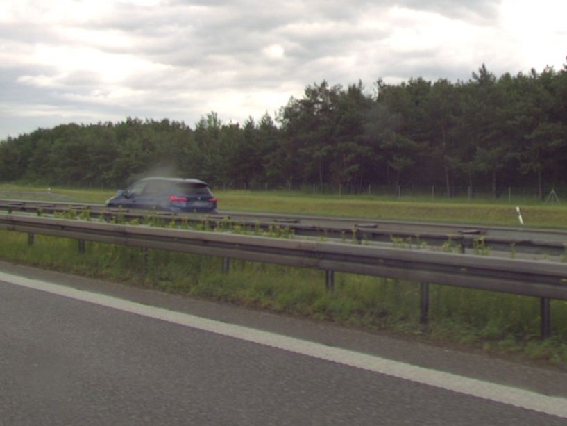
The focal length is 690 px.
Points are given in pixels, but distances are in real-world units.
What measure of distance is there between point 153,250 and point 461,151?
50928 mm

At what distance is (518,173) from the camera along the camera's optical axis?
190 feet

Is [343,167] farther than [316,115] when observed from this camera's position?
No

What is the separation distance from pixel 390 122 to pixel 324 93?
1140cm

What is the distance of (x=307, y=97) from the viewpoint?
71.6m

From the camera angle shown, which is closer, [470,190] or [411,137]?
[411,137]

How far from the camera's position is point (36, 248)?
43.7ft

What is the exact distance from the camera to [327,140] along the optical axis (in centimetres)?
6916

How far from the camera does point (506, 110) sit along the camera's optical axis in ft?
204

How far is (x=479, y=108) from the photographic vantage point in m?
53.8

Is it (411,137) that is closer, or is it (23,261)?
(23,261)

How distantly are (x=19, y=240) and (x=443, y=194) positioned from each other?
54631 millimetres

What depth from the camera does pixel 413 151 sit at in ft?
190

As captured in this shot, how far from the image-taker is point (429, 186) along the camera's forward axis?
7164cm

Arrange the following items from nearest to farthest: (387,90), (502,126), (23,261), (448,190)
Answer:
(23,261) → (502,126) → (448,190) → (387,90)

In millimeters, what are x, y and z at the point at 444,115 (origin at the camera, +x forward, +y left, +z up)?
(59905, -14384, 8407)

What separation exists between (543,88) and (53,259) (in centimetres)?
4911

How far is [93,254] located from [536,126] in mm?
47543

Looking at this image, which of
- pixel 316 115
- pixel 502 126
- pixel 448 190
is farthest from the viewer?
pixel 316 115

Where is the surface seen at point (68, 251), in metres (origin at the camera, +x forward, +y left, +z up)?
(13.06, 3.85, -0.66)

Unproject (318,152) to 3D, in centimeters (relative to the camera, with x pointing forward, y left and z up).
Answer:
(6821, -365, 585)

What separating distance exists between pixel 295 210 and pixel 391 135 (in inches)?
2015

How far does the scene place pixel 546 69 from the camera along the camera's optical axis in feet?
219
